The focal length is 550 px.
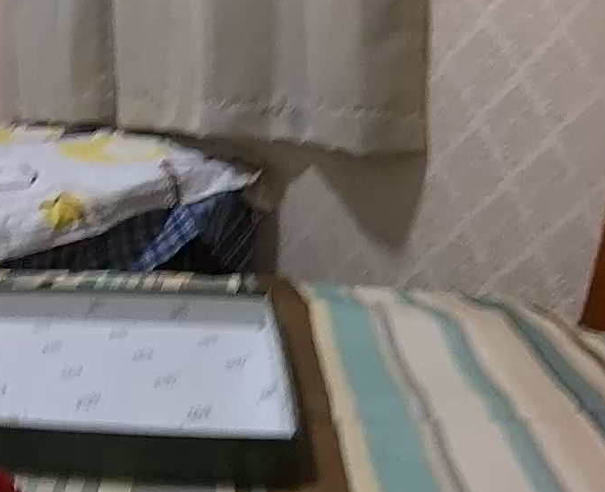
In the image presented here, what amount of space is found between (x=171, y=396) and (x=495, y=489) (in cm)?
22.6

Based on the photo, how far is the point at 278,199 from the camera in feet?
3.978

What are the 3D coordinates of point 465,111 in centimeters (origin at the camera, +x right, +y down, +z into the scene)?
(28.8, -24.2, 92.0)

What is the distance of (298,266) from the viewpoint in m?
1.213

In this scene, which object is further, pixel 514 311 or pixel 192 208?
pixel 192 208

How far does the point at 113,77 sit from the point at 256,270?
701 mm

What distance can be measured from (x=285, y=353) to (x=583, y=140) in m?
0.686

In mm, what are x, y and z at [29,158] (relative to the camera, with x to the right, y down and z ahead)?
(-569, -210, 1070)

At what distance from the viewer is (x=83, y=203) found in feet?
3.014

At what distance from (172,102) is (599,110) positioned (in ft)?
2.948

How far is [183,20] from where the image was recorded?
1.124 metres

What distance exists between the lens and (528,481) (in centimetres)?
31.1

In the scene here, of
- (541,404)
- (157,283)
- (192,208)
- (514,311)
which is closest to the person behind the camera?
(541,404)

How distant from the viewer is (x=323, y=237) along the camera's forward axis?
1.157 metres

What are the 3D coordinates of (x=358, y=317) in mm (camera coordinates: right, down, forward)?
(53, 67, 518)

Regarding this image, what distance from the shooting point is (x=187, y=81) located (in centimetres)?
117.1

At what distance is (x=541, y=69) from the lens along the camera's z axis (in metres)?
0.823

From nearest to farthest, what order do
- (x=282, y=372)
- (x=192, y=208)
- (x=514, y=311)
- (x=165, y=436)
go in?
(x=165, y=436)
(x=282, y=372)
(x=514, y=311)
(x=192, y=208)

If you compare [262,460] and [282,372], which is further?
[282,372]

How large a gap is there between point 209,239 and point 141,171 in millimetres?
191

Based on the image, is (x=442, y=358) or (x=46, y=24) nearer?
(x=442, y=358)

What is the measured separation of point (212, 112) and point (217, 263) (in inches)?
12.88

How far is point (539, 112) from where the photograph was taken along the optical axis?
84.1cm
